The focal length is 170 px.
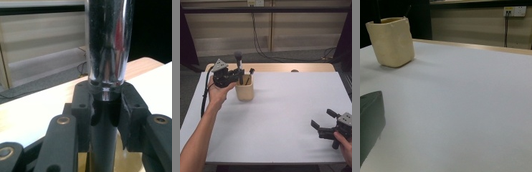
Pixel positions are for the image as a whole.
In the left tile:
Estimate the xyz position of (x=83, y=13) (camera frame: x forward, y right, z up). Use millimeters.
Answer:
(1588, -22, 701)

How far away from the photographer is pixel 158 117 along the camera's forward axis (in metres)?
0.072

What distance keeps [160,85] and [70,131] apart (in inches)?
17.14

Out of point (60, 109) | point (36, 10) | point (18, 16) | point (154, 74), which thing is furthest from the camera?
point (18, 16)

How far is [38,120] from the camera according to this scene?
0.306m

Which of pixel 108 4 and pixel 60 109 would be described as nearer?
pixel 108 4

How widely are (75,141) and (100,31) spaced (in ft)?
0.157

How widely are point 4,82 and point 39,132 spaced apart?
129.9 cm

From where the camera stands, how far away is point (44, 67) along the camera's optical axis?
171.1 cm

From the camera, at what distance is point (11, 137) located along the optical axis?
0.880 ft

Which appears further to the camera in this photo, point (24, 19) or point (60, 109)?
point (24, 19)

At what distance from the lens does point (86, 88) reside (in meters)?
0.097

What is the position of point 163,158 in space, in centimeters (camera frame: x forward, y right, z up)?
(5.4, 2.6, -2.4)

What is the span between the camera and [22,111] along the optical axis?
349 millimetres

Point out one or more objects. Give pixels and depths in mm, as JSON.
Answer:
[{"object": "shiny metal ferrule", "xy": [104, 50], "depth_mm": 77}]

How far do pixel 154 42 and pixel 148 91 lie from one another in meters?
0.909

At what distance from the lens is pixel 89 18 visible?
74 mm

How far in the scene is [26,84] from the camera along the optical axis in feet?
5.052
